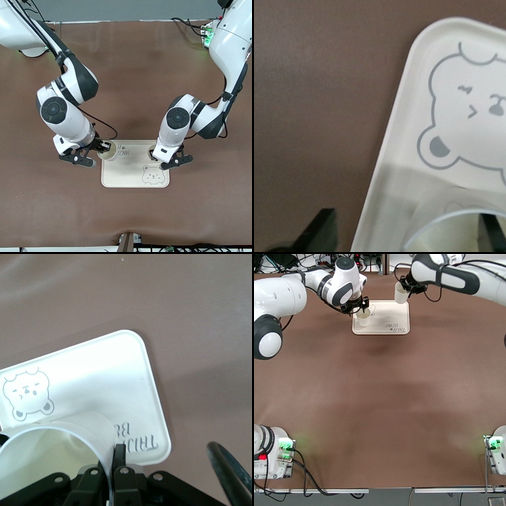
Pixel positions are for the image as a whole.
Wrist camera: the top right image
depth to point (x=380, y=23) - 21.4 cm.
point (x=496, y=79) ↔ point (x=433, y=207) distance - 9.6 cm.
estimated depth of point (x=377, y=132) - 21.7 cm.
point (x=377, y=132) → point (x=380, y=23) length - 7.7 cm.
